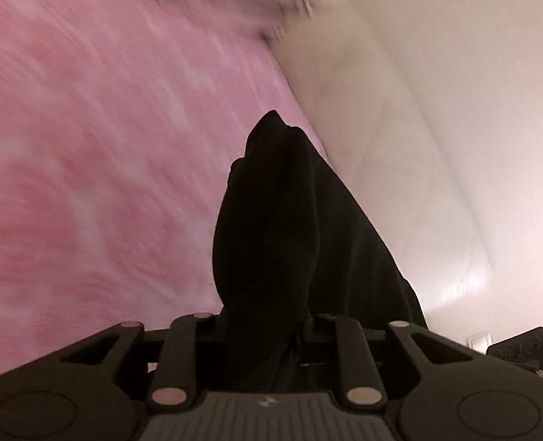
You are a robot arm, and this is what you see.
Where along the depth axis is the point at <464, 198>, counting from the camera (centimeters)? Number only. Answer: 74.1
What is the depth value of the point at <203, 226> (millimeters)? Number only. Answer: 418
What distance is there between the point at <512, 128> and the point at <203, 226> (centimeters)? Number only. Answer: 82.3
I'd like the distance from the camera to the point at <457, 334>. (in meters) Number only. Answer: 0.817
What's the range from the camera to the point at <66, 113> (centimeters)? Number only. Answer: 32.0
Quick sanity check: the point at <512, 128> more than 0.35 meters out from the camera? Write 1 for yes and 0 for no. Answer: 1
